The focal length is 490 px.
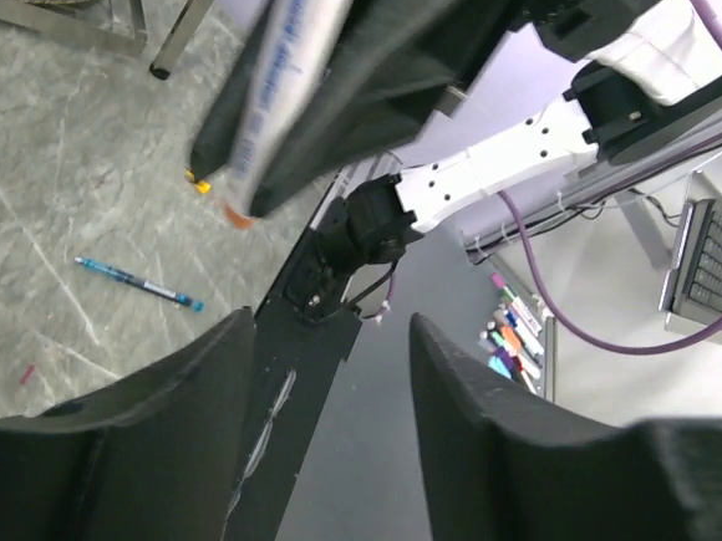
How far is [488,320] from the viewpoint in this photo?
0.846 meters

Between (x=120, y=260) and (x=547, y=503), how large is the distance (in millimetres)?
463

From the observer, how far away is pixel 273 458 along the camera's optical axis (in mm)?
469

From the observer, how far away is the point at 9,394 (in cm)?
35.0

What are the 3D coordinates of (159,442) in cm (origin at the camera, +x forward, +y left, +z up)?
(7.9, 3.3, -2.8)

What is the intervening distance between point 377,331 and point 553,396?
435 millimetres

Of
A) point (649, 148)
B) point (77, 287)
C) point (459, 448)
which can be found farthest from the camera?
point (649, 148)

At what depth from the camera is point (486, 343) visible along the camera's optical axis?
31.67 inches

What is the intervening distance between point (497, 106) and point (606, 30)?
52.0cm

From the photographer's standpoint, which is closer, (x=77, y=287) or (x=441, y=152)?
(x=77, y=287)

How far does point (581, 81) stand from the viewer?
44.4 cm

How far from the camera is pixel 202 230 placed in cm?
52.1

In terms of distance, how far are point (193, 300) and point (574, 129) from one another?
397mm

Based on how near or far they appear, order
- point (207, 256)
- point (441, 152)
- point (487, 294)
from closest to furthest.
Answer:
1. point (207, 256)
2. point (441, 152)
3. point (487, 294)

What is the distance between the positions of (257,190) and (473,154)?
1.358ft

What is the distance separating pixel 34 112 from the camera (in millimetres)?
443

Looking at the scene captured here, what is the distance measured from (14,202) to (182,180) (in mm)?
165

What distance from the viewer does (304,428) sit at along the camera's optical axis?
50.7 centimetres

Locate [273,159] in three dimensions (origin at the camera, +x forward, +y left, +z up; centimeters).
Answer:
(11.1, 2.0, 2.5)

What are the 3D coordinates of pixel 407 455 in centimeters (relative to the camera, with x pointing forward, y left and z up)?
(59.2, -5.6, -22.5)

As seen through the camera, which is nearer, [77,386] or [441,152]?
[77,386]

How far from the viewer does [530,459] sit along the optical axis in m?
0.050
